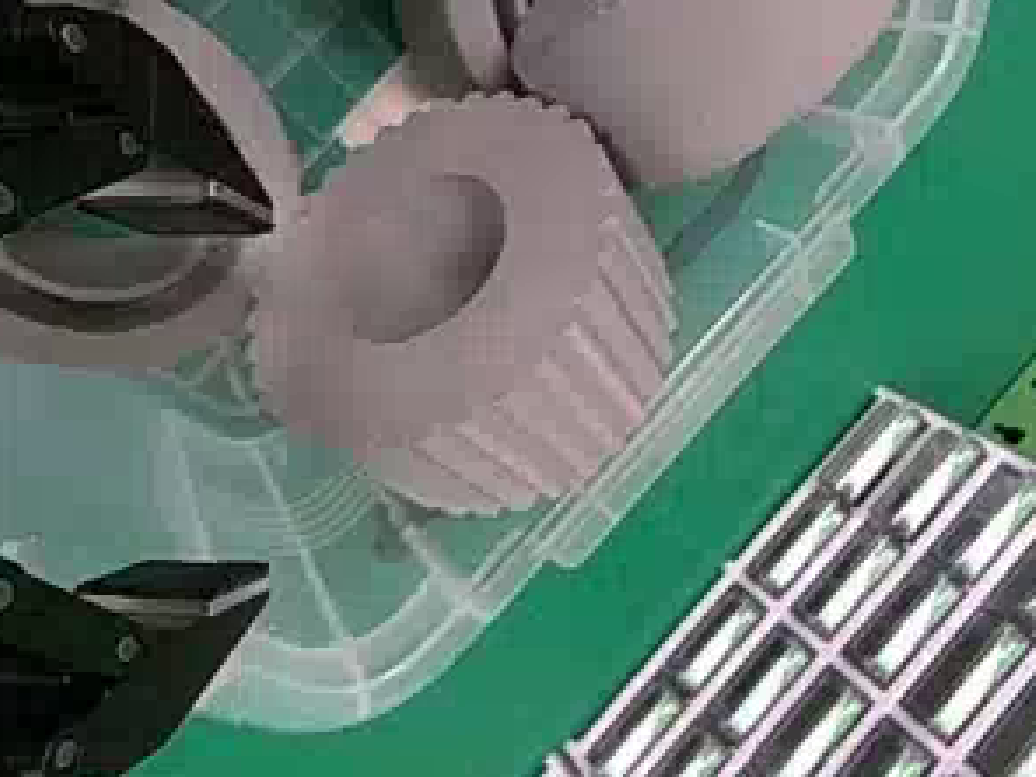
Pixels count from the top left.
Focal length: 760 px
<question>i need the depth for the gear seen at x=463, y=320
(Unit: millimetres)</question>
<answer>Around 175mm.</answer>
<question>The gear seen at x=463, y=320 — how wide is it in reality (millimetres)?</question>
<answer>Around 108mm.</answer>
